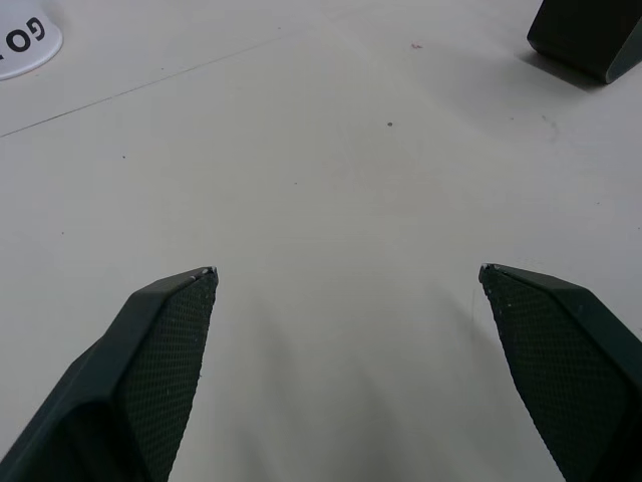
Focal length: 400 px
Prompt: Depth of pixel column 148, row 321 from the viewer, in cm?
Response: around 6.7cm

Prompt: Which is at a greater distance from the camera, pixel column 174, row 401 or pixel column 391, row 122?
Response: pixel column 391, row 122

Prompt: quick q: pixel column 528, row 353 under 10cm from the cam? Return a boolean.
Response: true

